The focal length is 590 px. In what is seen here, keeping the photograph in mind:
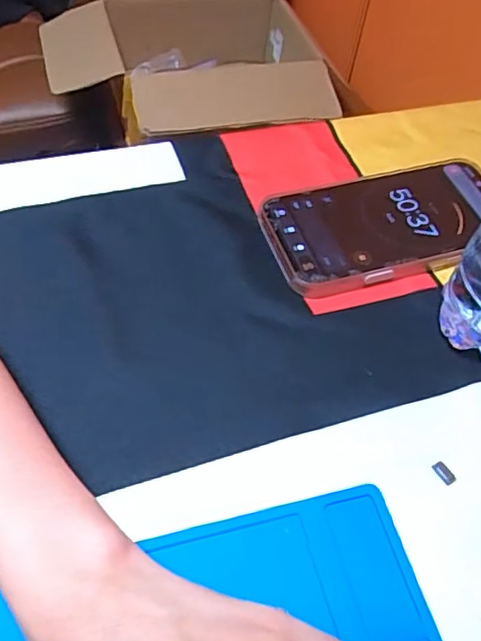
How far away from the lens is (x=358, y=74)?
1.060 metres

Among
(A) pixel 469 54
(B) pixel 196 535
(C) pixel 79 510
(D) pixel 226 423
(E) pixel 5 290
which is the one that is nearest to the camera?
(C) pixel 79 510

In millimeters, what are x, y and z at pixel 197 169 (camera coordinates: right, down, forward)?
(-30, -106, 414)

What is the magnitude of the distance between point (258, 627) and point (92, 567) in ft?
0.212

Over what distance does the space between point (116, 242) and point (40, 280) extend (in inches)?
2.04

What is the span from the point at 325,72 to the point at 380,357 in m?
0.629

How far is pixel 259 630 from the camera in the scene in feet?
0.677

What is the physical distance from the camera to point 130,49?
99.6 centimetres

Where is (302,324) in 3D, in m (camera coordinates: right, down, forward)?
(0.036, 0.002, 0.343)

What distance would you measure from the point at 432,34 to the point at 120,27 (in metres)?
0.525

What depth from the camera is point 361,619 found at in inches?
9.80

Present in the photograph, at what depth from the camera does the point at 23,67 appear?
1.026 metres

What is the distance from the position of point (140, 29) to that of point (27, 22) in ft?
0.843

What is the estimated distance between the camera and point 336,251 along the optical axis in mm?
363

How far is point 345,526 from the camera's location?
27.1 centimetres

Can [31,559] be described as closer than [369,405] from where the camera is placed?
Yes

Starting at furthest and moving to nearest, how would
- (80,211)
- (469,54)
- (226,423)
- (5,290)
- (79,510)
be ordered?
1. (469,54)
2. (80,211)
3. (5,290)
4. (226,423)
5. (79,510)

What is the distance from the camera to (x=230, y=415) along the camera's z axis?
30.2 centimetres

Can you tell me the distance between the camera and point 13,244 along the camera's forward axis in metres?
0.366

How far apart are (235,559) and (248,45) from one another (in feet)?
3.088

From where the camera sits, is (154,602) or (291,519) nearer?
(154,602)

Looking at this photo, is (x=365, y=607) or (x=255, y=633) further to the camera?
(x=365, y=607)

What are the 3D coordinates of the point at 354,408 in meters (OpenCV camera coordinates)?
(0.061, 0.047, 0.309)
